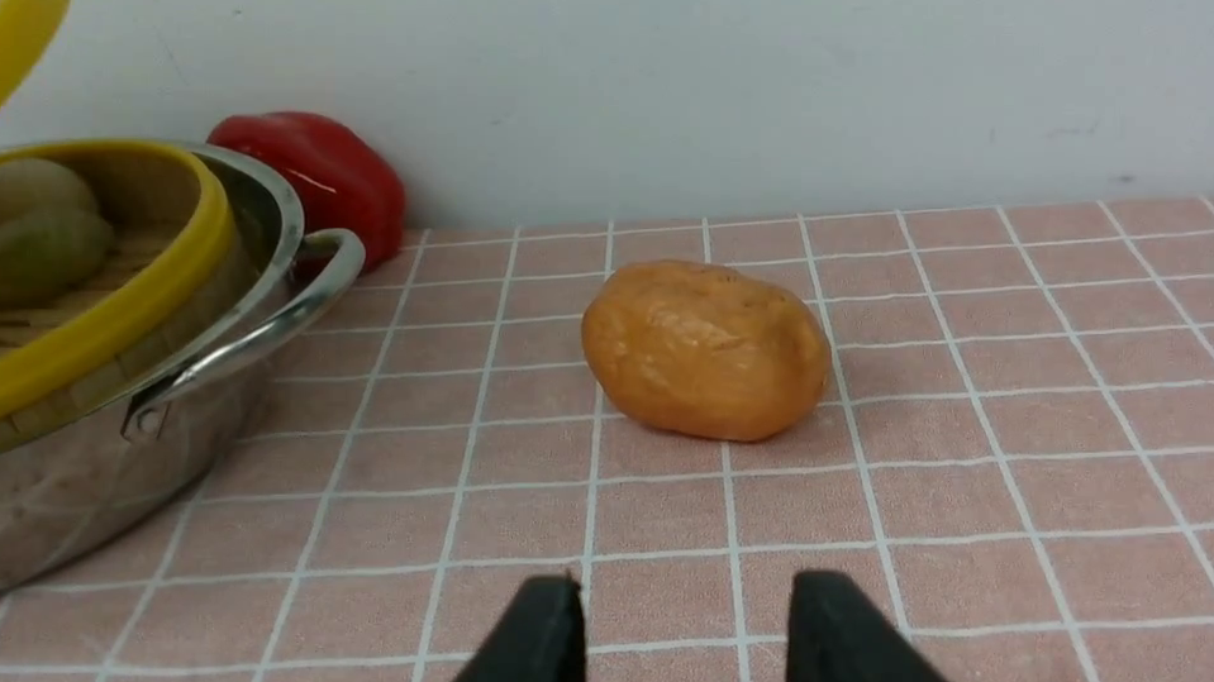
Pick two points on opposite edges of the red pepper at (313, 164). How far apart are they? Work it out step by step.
True size ≈ 8.6 cm
Endpoints: (255, 115), (401, 239)
Size in the image = √((401 − 255)² + (239 − 115)²) = 192 px
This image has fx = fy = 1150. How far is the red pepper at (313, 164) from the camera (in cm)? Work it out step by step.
Distance from the camera = focal length × true size / size in the image = 1150 × 8.6 / 192 = 51.5 cm
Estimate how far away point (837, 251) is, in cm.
53.5
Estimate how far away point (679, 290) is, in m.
0.396
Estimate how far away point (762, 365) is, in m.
0.379
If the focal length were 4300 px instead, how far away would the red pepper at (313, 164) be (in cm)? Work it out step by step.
Distance from the camera = focal length × true size / size in the image = 4300 × 8.6 / 192 = 192.6 cm
